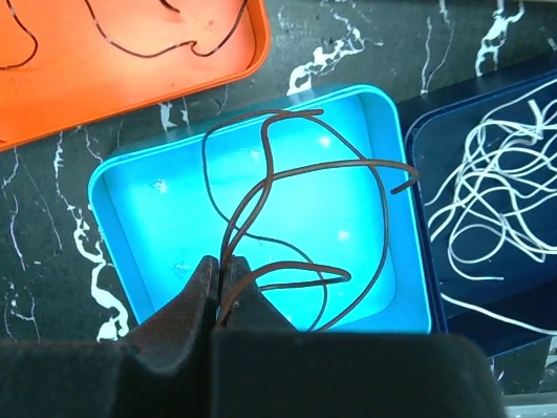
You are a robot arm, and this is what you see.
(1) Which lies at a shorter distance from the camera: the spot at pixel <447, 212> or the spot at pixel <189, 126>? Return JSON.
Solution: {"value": "spot at pixel <189, 126>"}
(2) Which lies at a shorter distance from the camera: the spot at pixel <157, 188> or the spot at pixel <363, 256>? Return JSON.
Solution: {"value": "spot at pixel <157, 188>"}
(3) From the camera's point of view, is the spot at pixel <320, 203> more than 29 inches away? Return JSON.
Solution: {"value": false}
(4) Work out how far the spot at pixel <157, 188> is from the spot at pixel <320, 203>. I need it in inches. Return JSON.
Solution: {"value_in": 4.6}
